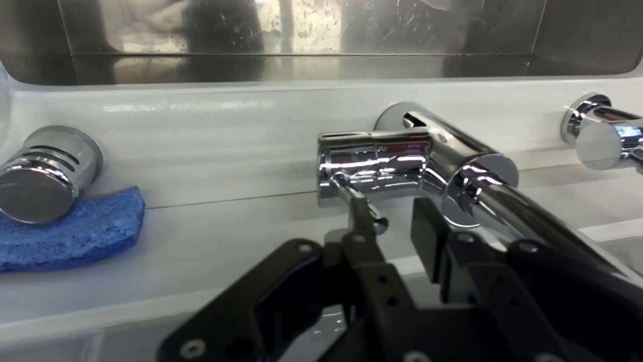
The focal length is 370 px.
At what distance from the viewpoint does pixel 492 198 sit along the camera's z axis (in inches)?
8.09

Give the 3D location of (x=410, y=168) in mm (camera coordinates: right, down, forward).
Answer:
(56, -9, 236)

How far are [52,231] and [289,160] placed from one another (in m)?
0.161

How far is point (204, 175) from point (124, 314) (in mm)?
119

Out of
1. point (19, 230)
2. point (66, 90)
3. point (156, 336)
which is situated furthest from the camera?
point (66, 90)

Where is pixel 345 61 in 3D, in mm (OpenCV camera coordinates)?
(25, -139, 424)

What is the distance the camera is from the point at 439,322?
8.9 cm

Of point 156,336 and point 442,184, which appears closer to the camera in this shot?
point 156,336

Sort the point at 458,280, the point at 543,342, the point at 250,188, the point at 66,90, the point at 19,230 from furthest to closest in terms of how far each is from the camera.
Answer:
the point at 250,188
the point at 66,90
the point at 19,230
the point at 458,280
the point at 543,342

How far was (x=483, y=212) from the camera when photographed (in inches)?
8.11

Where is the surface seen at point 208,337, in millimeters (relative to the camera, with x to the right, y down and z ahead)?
(-26, 35, 83)

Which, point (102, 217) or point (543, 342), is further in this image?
point (102, 217)

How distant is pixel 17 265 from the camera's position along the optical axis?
0.202m

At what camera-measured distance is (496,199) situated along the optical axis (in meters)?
0.204

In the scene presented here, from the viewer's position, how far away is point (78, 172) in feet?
0.714

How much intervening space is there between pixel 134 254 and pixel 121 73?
0.181 m

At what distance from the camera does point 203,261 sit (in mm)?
234

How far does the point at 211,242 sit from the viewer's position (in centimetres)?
25.3

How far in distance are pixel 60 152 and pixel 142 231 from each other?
0.072 metres

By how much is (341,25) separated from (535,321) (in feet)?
1.352

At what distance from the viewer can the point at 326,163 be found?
0.729 ft

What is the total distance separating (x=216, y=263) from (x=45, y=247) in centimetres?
9.2

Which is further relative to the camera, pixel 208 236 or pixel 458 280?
pixel 208 236
